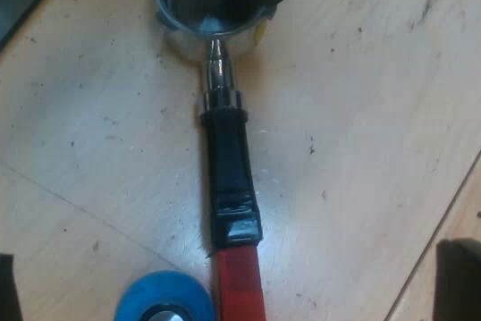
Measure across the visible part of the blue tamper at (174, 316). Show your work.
Physical span ≈ 4.8 cm
Edge pixels: (114, 316), (214, 316)
Span in pixels = 214 − 114 = 100 px
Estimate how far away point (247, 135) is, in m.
0.303
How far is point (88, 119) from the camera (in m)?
0.297
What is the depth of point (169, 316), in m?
0.210
